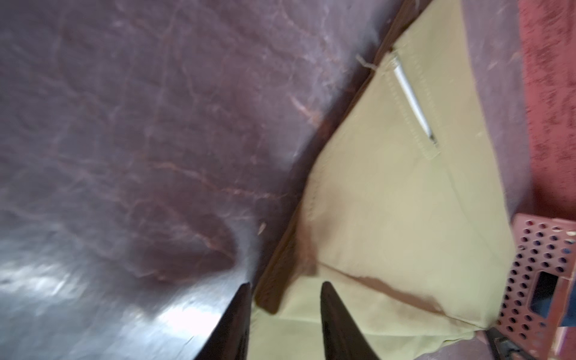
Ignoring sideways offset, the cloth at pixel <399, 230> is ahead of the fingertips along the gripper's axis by 56 mm.
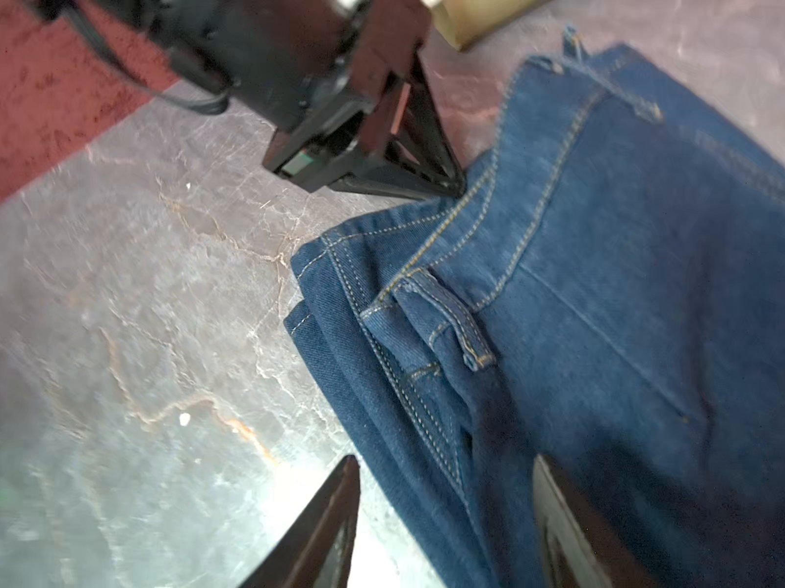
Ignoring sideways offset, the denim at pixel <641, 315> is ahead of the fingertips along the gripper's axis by 54 mm.
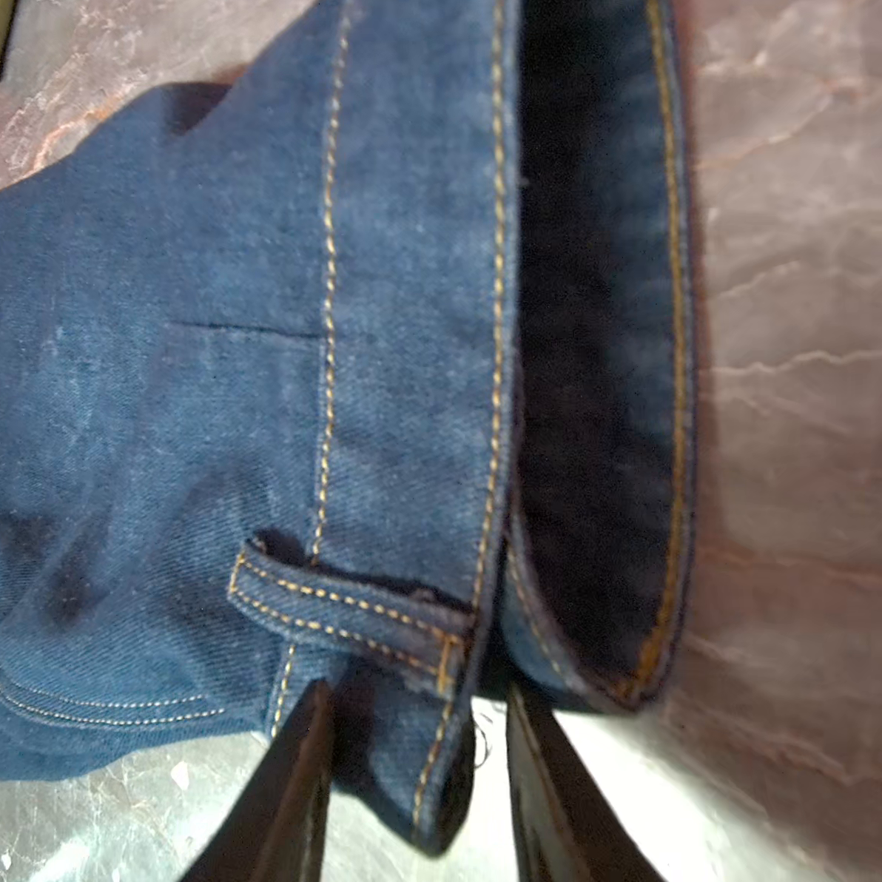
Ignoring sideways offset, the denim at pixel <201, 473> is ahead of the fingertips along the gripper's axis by 48 mm.
